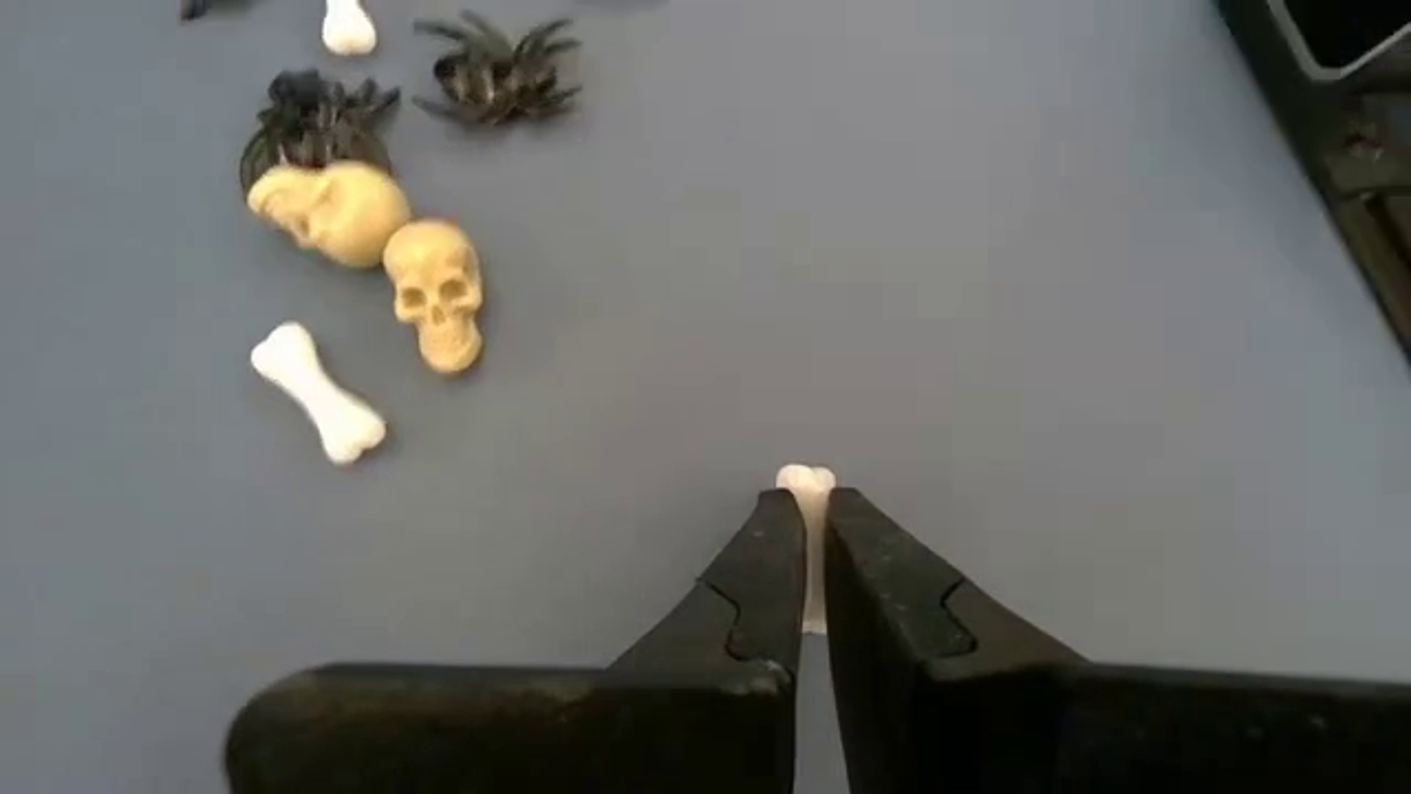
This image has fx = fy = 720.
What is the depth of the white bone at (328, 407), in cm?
11.8
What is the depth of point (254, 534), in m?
0.107
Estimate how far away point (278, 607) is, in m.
0.104
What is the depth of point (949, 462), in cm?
12.5
